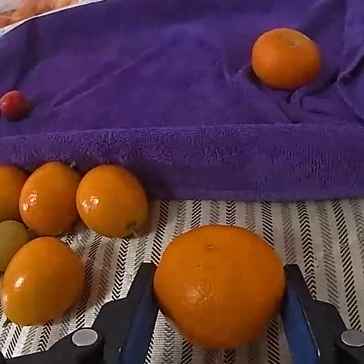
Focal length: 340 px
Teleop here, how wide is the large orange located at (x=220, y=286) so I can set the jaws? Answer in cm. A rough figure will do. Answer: From the image, the width of the large orange located at (x=220, y=286) is estimated at 4 cm.
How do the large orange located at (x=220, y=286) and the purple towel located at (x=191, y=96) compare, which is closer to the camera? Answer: Of the large orange located at (x=220, y=286) and the purple towel located at (x=191, y=96), the shallower in depth is the large orange.
